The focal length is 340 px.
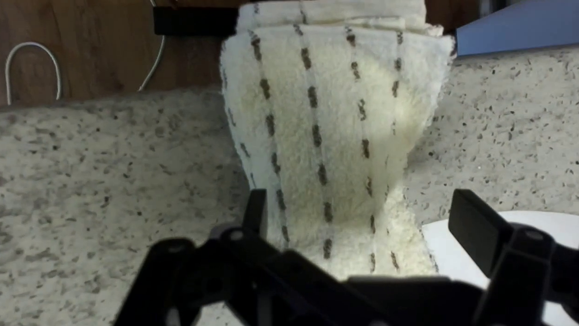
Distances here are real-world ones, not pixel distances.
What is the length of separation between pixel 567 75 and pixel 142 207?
0.27 meters

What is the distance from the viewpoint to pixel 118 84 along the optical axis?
1.01 meters

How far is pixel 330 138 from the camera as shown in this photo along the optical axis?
0.15 metres

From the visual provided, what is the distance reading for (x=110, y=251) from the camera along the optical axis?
19.5 centimetres

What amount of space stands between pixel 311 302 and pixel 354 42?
10.6cm

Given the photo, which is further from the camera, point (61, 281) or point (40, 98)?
point (40, 98)

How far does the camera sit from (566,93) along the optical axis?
8.19 inches

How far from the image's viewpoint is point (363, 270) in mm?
164

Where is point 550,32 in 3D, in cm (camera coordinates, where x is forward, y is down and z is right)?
(66.5, -25.8, 51.5)

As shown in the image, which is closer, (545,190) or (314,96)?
(314,96)

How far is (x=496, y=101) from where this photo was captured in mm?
205

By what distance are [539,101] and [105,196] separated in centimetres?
26.3

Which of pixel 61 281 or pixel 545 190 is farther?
pixel 545 190

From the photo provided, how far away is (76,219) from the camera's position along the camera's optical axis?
191 mm

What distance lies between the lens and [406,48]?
140 millimetres

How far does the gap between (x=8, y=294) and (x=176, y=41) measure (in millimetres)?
936

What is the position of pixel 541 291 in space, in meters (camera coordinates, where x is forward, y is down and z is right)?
(0.077, 0.029, 0.057)
